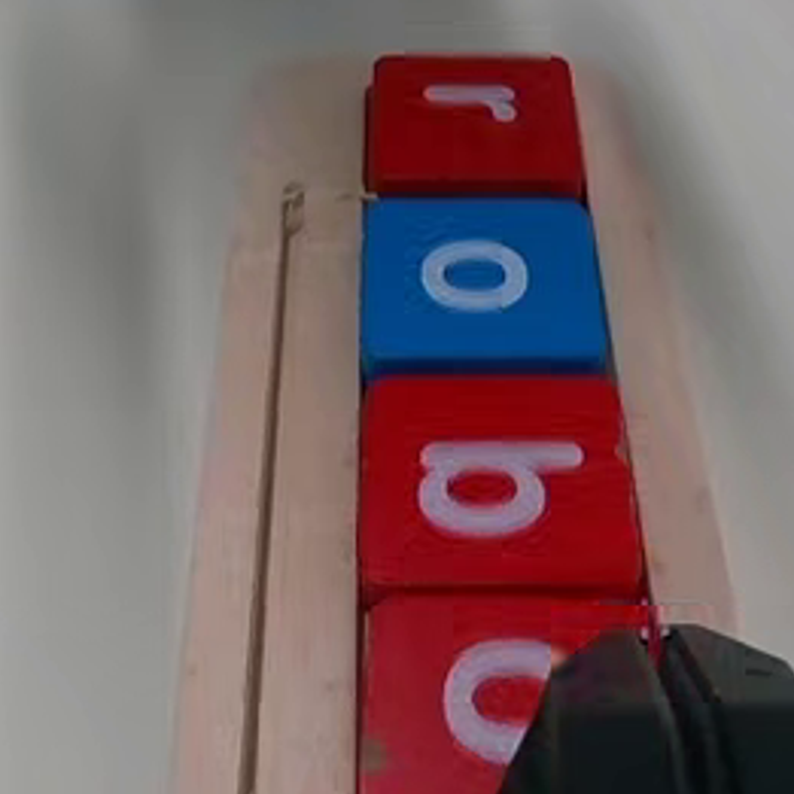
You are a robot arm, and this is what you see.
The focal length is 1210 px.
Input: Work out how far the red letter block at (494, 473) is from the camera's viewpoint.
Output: 14.3 cm
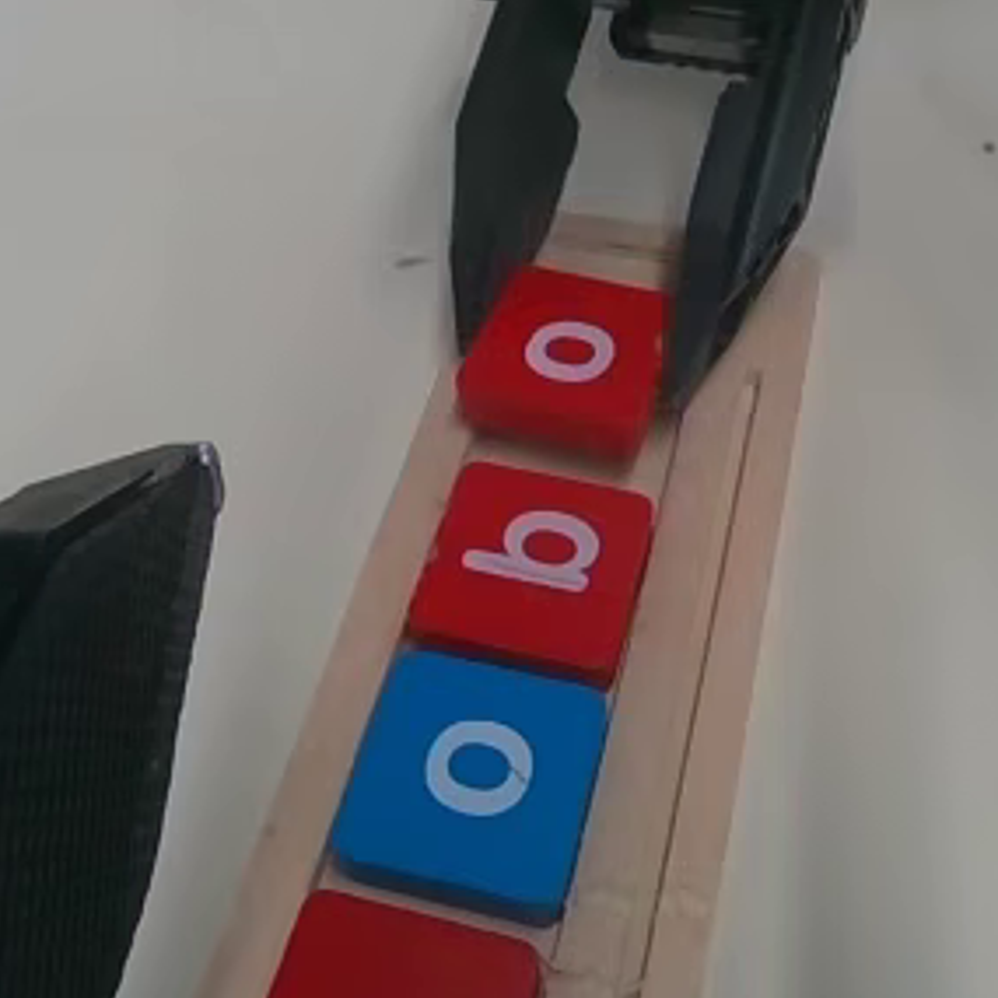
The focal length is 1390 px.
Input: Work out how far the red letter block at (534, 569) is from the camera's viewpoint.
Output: 20.1 cm
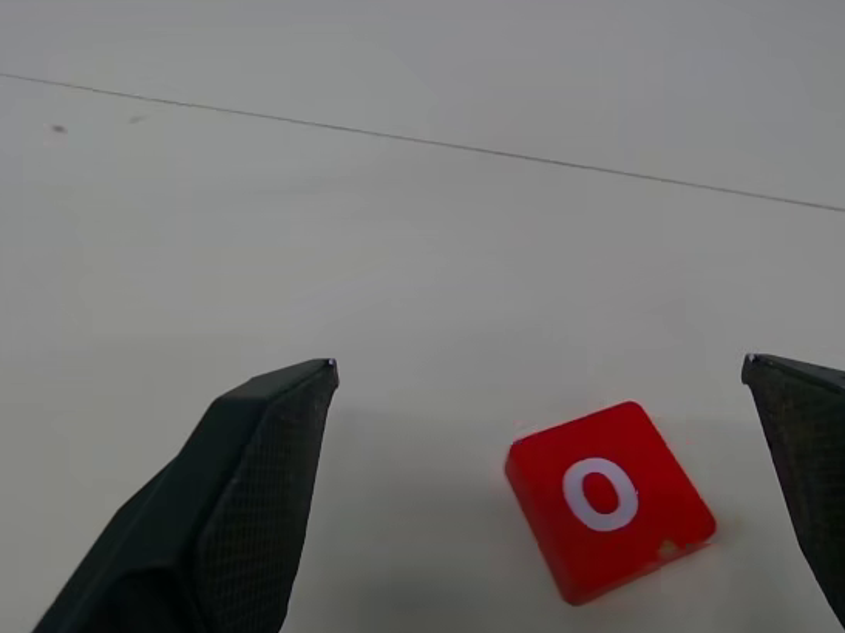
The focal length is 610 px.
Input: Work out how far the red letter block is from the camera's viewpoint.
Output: 12.6 cm
